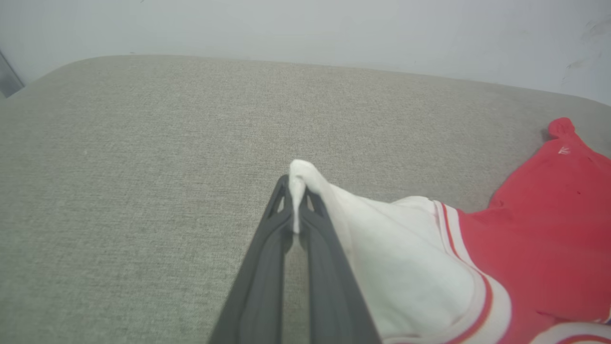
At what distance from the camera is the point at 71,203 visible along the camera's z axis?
0.168 m

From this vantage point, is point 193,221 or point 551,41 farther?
point 551,41

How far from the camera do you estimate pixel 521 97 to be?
37.3cm

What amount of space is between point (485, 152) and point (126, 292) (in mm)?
340

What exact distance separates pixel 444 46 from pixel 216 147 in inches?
22.97

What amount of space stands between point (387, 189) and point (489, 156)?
5.45 inches

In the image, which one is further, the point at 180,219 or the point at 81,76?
the point at 81,76

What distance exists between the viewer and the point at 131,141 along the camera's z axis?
21.7 centimetres

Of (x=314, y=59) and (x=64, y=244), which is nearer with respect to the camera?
(x=64, y=244)

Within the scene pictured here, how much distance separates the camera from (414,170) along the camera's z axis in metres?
0.221

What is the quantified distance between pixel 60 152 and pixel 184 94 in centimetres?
13.3

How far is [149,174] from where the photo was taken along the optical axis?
19.2 centimetres

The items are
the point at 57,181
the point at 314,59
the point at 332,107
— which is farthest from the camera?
the point at 314,59

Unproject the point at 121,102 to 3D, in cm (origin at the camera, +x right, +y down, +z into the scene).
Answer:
(-21.3, -7.2, 26.3)

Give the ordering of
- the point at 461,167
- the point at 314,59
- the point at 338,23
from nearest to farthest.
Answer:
the point at 461,167, the point at 338,23, the point at 314,59

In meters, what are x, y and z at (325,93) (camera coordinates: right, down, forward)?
(0.026, -0.095, 0.311)

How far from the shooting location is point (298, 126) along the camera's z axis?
251 millimetres

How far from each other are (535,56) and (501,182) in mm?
585

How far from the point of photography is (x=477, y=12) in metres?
0.489

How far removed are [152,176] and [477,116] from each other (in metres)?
0.382

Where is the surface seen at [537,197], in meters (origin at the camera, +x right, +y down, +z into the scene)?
(0.218, 0.031, 0.210)

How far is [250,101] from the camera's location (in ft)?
0.926

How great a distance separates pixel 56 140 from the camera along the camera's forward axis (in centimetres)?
21.3
